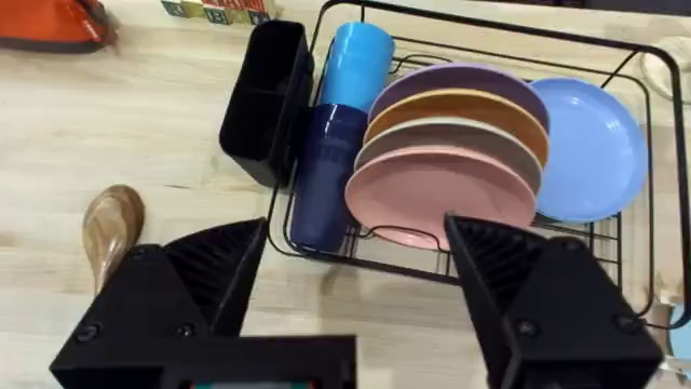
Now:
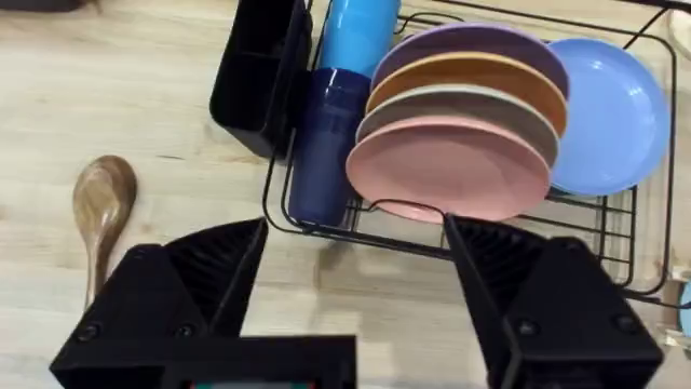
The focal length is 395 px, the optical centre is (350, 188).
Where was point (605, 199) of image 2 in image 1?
[591, 226]
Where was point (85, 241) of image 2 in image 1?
[93, 267]
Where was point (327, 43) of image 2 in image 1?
[328, 82]
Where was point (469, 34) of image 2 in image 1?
[456, 73]
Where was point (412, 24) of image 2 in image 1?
[406, 65]
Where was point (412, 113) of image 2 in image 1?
[406, 144]
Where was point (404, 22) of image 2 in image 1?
[398, 63]
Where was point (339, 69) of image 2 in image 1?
[339, 105]
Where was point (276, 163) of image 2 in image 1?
[279, 192]
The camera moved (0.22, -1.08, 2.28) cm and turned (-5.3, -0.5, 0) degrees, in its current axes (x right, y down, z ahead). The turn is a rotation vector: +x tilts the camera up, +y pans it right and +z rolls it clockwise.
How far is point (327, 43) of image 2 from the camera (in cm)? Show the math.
In image 1: (328, 82)
Lens distortion: small
Corrected for the turn = (328, 82) rotated by (5.3, 0.5, 0) degrees = (331, 42)
Disparity in x = 331 − 327 = 4 px, too small to triangulate
Depth ≈ 39.5 cm
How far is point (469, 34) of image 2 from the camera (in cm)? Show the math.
In image 1: (456, 73)
Lens distortion: small
Corrected for the turn = (456, 73) rotated by (5.3, 0.5, 0) degrees = (463, 32)
Disparity in x = 463 − 469 = -6 px, too small to triangulate
Depth ≈ 29.6 cm
